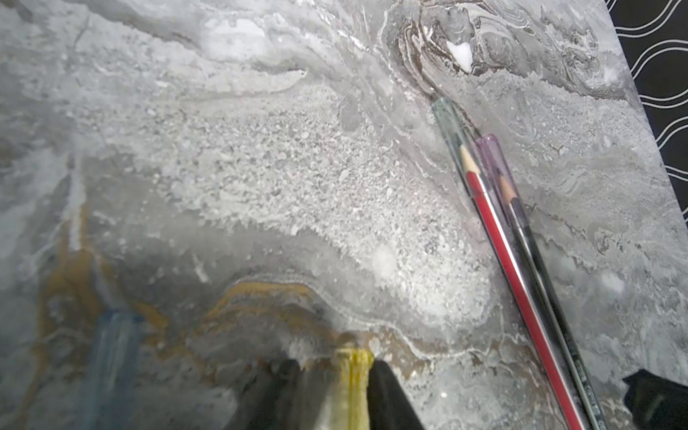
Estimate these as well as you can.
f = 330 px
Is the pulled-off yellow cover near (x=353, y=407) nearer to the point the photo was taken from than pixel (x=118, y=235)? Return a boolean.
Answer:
false
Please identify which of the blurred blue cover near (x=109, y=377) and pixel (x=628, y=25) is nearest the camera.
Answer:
blurred blue cover near (x=109, y=377)
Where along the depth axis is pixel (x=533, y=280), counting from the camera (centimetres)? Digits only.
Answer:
16.2
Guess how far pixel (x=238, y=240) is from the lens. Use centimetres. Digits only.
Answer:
9.3
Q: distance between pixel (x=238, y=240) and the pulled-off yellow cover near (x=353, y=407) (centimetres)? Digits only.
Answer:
5.9
